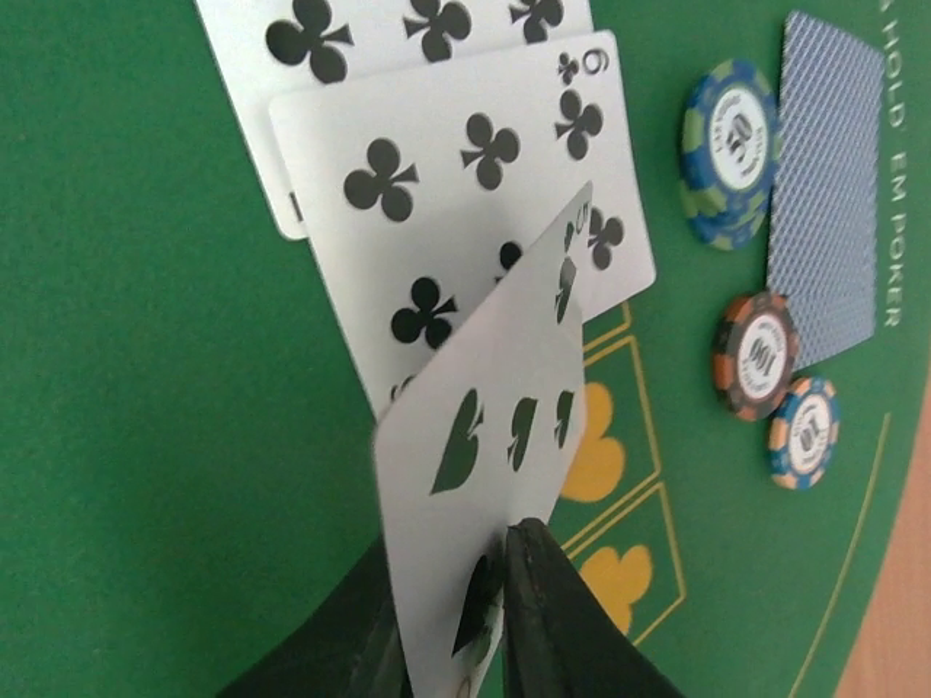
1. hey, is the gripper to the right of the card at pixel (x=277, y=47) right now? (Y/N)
Y.
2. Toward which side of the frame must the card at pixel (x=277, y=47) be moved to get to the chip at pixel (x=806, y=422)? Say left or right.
Right.
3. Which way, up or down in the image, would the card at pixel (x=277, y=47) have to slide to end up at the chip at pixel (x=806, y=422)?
Down.
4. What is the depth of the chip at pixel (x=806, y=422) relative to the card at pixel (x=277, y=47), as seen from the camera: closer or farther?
Farther.
